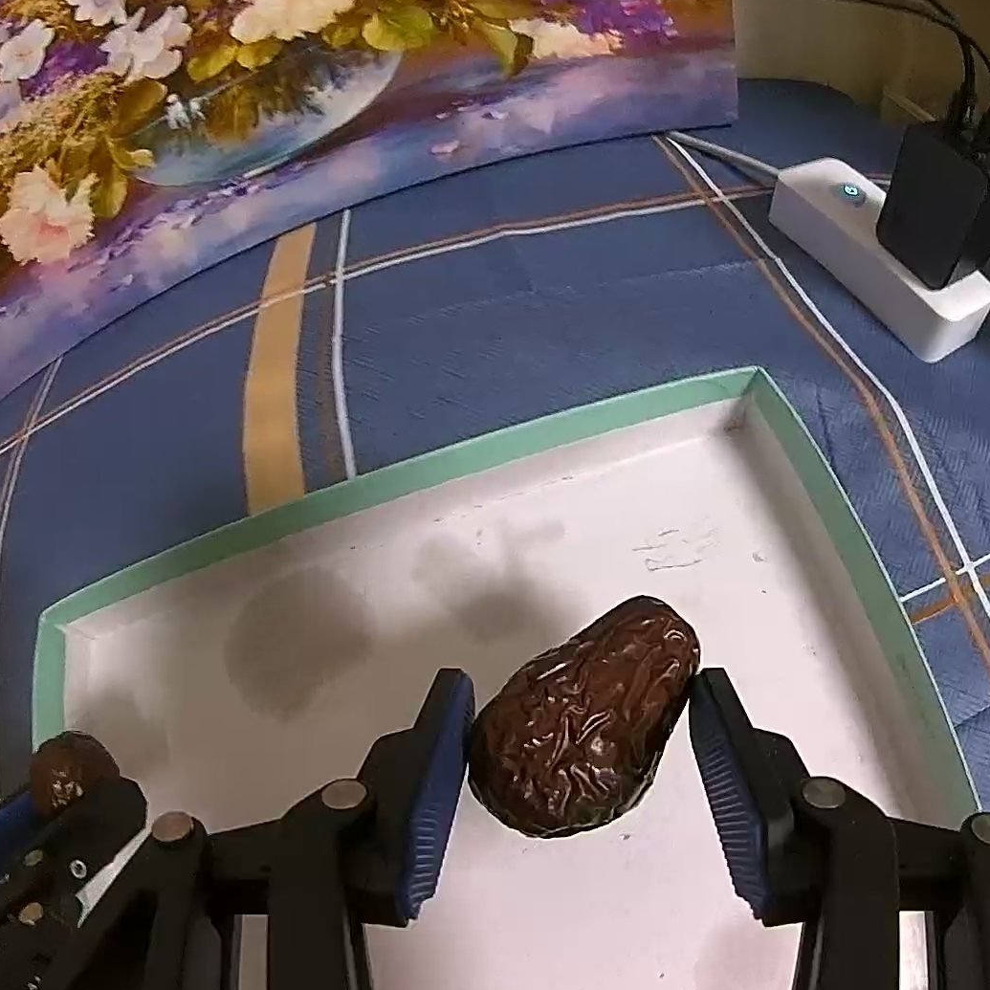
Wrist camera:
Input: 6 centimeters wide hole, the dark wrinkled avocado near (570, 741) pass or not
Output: yes
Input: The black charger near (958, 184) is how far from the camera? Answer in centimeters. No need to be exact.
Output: 15
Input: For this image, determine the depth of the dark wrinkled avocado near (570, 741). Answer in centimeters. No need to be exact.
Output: 10
